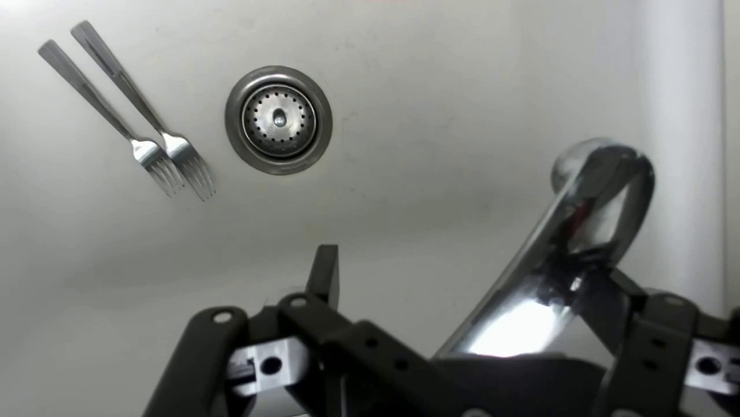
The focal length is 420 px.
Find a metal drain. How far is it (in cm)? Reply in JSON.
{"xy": [278, 112], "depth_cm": 45.9}
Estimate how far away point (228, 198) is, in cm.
46.8
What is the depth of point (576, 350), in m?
0.526
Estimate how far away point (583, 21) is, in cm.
44.9
